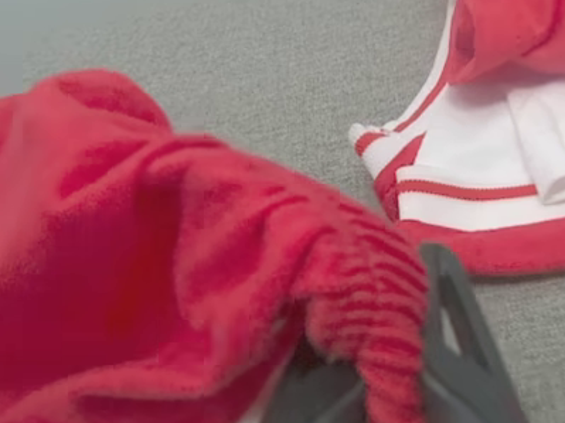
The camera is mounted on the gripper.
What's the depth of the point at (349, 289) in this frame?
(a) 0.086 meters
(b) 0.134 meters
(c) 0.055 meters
a
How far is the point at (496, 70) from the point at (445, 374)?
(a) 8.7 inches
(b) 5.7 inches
b
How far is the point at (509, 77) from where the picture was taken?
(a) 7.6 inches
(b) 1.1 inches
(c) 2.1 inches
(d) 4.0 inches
a
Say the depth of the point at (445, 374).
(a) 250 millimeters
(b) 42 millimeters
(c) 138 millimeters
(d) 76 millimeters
d
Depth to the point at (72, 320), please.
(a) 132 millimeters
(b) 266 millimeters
a
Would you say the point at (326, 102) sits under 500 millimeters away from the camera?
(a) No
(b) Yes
b
